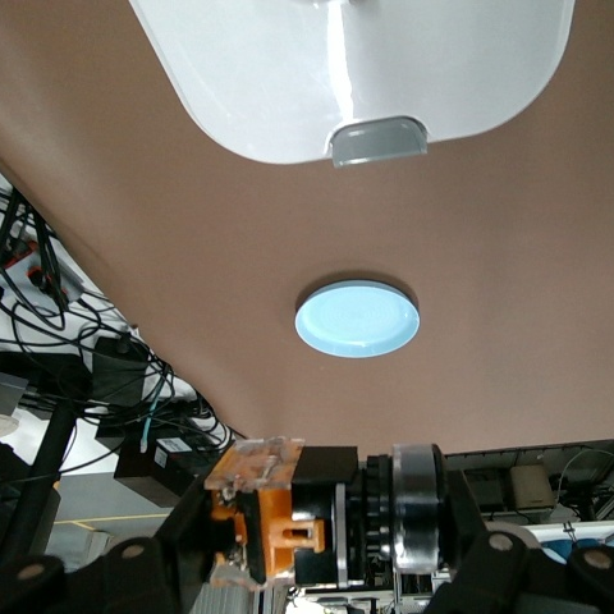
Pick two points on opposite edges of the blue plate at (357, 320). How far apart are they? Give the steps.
True span ~ 18.5 cm
Edges: (296, 319), (418, 319)
Apparent span = 418 - 296 = 122 px
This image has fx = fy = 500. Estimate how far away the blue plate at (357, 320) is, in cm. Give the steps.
Depth = focal length * true span / apparent span = 500 * 18.5 / 122 = 75.8 cm
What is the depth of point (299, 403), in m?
1.007
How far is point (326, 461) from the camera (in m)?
0.136
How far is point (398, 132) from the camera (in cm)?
32.8
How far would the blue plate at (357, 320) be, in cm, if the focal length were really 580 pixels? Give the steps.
Depth = focal length * true span / apparent span = 580 * 18.5 / 122 = 88.0 cm
